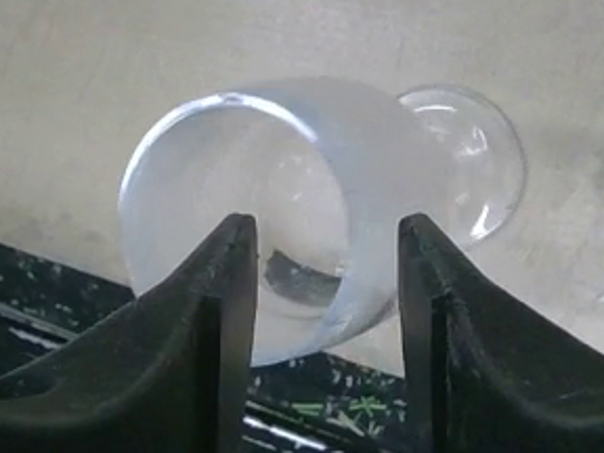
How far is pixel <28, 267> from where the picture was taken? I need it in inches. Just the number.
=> 16.6
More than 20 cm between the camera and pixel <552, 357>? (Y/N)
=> N
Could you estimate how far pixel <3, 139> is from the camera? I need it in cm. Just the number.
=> 41.5
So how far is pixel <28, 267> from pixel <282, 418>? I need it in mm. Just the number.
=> 149
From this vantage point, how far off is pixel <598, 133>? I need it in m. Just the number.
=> 0.317
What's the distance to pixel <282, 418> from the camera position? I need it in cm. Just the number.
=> 38.3
